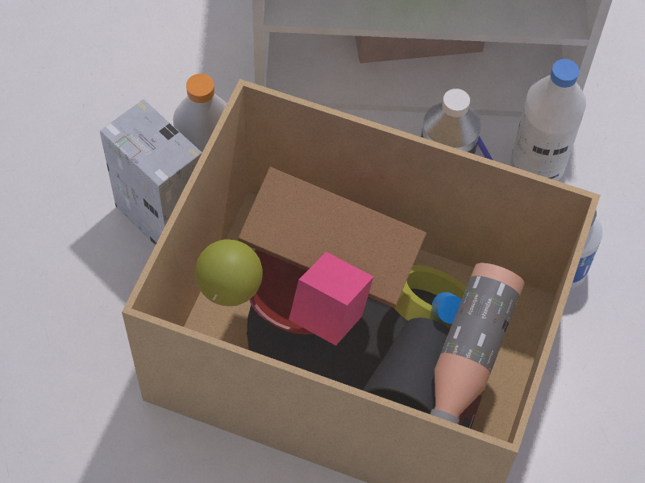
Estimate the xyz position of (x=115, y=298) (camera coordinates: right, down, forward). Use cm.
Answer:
(-23.9, 6.6, 155.4)

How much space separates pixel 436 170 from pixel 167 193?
11.56 inches

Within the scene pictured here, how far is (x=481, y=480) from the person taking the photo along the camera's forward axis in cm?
132.7

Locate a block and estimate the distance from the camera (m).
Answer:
[330,298], 1.312 m

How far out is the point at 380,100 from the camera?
168.7 centimetres

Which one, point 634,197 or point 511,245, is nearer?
point 511,245

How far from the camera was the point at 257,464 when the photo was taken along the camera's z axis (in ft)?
4.787

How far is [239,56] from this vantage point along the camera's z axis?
1.730 m

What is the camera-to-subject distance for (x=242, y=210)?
161.3 centimetres

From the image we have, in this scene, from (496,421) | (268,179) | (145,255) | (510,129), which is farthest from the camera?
(510,129)

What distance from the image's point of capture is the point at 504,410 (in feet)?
4.899

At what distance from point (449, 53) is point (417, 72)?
0.051 m

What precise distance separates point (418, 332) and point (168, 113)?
18.45 inches

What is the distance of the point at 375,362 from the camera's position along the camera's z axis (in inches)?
59.61

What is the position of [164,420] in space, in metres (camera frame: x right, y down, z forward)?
(-0.174, 0.198, 1.481)

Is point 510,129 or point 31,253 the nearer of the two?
point 31,253

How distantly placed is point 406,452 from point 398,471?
0.060 metres

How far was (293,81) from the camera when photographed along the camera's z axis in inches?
66.85
